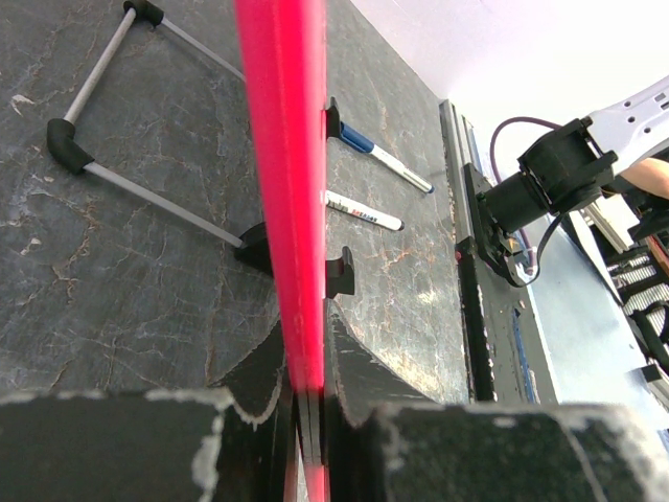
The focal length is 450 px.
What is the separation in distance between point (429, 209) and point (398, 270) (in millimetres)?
137

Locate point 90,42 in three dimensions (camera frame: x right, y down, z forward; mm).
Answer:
(-132, -112, 238)

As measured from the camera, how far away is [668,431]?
27.75 inches

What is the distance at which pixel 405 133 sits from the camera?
54.7 centimetres

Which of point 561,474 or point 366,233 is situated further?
point 366,233

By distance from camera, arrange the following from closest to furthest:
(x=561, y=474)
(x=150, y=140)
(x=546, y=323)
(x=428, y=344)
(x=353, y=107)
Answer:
(x=561, y=474) < (x=150, y=140) < (x=428, y=344) < (x=353, y=107) < (x=546, y=323)

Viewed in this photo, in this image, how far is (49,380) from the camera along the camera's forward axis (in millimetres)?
147

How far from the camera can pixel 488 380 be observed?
0.371m

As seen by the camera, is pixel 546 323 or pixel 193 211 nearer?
pixel 193 211

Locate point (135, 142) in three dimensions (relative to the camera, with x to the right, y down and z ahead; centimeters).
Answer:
(-10.1, -5.5, 22.5)

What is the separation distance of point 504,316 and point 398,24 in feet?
1.650

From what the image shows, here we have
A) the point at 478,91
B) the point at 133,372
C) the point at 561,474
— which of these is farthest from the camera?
the point at 478,91

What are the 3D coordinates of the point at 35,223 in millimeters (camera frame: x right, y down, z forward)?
(-115, -11, 168)

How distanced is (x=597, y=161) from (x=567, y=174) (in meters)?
0.030

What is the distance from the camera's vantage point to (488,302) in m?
0.451

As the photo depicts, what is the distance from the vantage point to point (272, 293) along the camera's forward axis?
244 mm

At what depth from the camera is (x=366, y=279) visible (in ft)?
1.046

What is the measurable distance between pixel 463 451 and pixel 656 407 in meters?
0.938

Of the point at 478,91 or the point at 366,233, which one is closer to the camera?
the point at 366,233

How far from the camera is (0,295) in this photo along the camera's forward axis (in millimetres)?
148

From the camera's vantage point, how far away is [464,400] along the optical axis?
33.5 cm

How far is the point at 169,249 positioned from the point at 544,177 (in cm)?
44.2
